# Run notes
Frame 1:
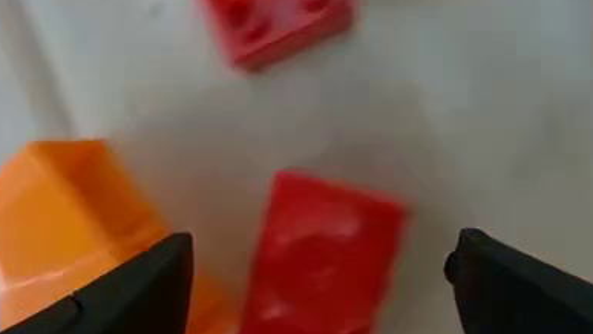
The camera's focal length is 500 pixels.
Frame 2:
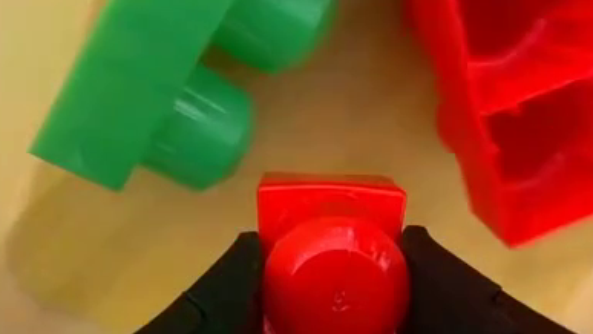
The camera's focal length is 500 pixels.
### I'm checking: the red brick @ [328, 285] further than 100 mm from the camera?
no

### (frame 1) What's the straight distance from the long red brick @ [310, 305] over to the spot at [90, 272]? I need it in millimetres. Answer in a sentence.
They're about 48 mm apart.

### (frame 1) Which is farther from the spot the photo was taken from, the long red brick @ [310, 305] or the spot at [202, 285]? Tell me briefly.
the spot at [202, 285]

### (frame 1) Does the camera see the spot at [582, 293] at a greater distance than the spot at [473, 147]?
no

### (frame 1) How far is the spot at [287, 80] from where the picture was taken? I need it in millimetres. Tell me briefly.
129 mm or so.

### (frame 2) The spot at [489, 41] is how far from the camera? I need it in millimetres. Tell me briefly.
106 mm.

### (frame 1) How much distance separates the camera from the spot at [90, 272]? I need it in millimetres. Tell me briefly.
105 mm, roughly.

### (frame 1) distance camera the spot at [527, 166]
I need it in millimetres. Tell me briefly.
Somewhere near 124 mm.

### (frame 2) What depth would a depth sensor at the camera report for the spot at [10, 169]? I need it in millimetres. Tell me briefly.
Roughly 125 mm from the viewpoint.

